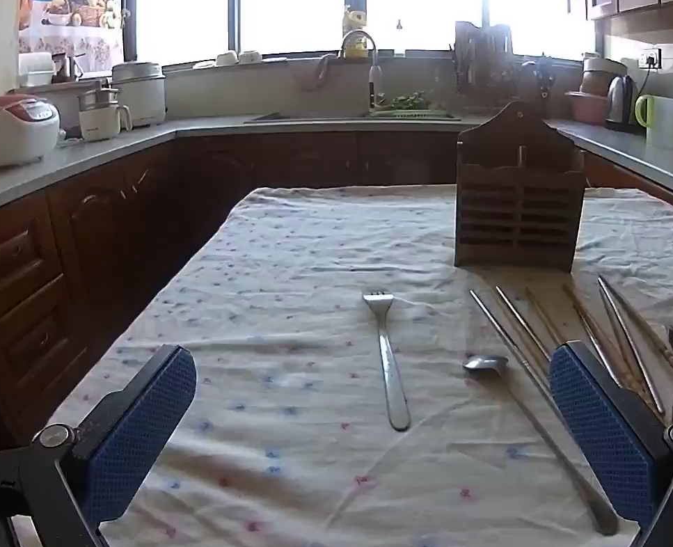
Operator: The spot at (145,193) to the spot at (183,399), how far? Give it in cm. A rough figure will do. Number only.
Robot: 144
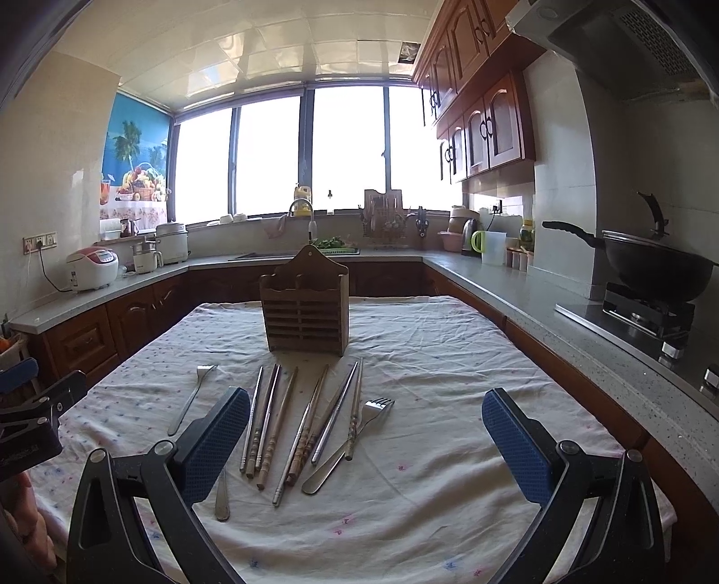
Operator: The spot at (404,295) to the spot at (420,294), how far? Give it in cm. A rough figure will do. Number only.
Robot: 9
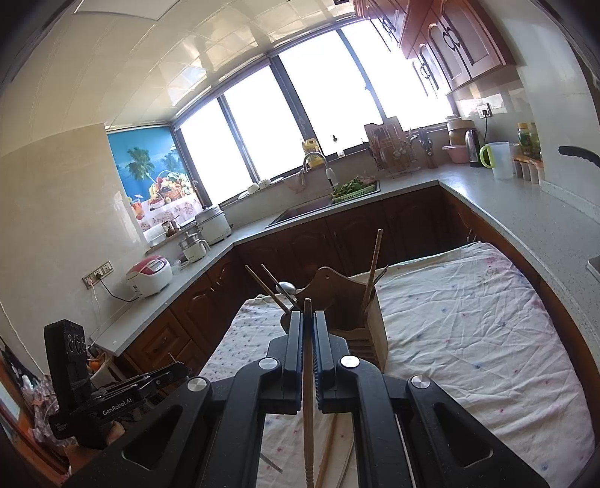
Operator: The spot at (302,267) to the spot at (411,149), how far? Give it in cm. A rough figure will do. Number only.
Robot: 111
